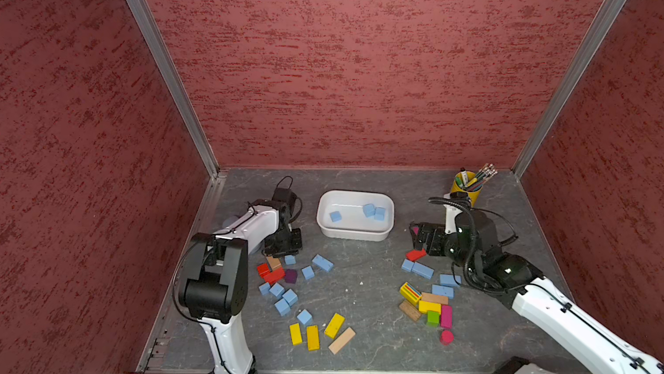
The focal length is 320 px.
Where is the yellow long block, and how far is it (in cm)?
(334, 327), 85.0 cm
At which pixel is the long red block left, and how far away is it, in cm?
(263, 270), 93.4 cm
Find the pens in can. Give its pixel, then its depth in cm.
(474, 183), 101.7 cm
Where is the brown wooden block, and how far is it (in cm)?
(405, 306), 88.6 cm
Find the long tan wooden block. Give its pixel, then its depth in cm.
(337, 344), 82.1 cm
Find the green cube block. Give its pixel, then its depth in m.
(433, 320), 0.846 m
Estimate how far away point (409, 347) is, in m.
0.83
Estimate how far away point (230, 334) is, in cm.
56.1
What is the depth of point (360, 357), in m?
0.81
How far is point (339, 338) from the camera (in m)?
0.83
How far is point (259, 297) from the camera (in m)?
0.91
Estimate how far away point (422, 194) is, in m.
1.16
